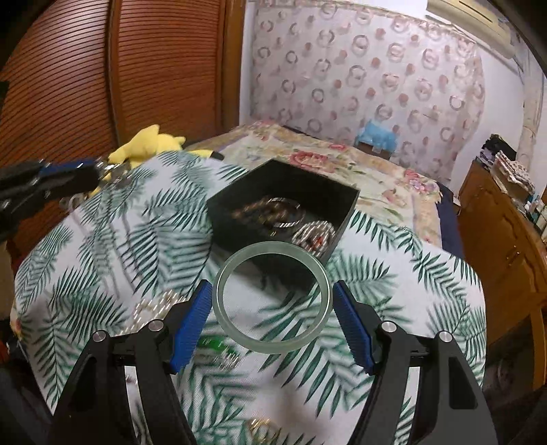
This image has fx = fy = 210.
[INFO] the spot at (272, 110) to the spot at (196, 126) depth separation (cm): 87.8
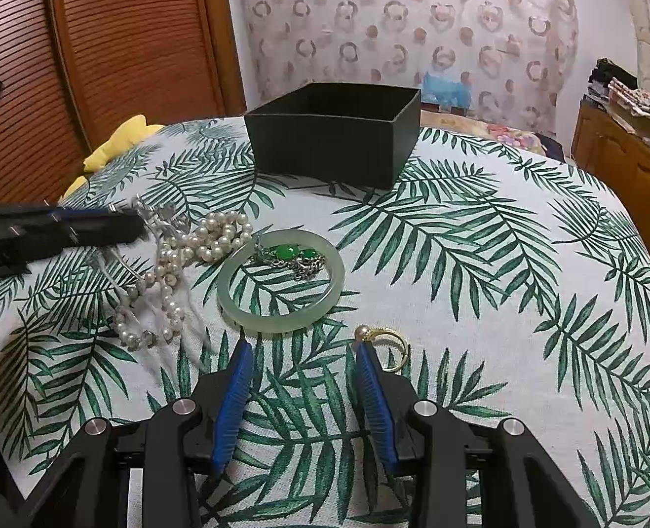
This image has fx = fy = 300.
[INFO] the spot at (244, 83) to the spot at (557, 301) depth separation (cm): 197.1
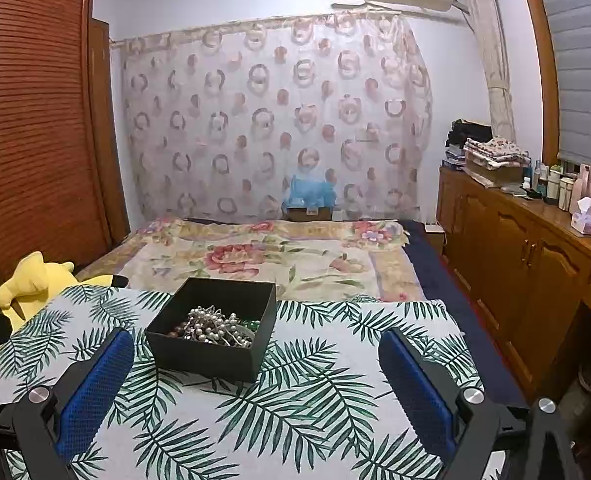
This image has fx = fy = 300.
[INFO] the spot at (244, 54) to the spot at (375, 436) depth separation (cm): 161.3
